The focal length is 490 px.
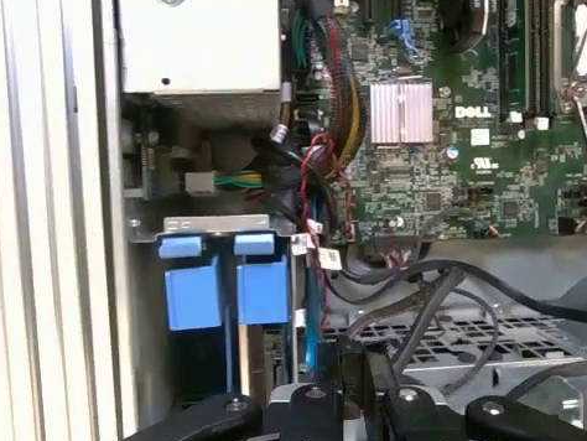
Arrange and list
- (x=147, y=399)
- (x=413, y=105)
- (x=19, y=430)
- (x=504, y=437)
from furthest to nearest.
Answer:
(x=19, y=430)
(x=413, y=105)
(x=147, y=399)
(x=504, y=437)

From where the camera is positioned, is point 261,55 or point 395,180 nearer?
point 261,55

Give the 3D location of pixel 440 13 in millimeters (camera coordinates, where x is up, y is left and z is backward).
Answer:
(144, -102, -334)

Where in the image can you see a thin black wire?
(422, 310)

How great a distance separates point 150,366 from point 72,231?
0.164 meters

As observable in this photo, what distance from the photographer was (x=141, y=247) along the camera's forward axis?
21.2cm

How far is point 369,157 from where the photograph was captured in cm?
34.6

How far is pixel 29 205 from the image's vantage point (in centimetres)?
35.6

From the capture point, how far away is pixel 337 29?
273 mm

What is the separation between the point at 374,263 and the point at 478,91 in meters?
0.145

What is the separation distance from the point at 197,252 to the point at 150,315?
51 millimetres

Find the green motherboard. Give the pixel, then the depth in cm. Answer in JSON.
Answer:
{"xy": [460, 146], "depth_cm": 35.0}

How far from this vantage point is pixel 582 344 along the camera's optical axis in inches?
11.70

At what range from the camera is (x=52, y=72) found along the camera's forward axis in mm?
352

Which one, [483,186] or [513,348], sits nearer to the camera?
[513,348]

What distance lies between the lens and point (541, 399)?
25.1 cm

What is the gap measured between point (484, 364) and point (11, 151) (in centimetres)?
34.6

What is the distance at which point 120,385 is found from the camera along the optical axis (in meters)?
0.202

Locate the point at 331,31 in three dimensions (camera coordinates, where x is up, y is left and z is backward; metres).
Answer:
(0.106, -0.021, -0.272)
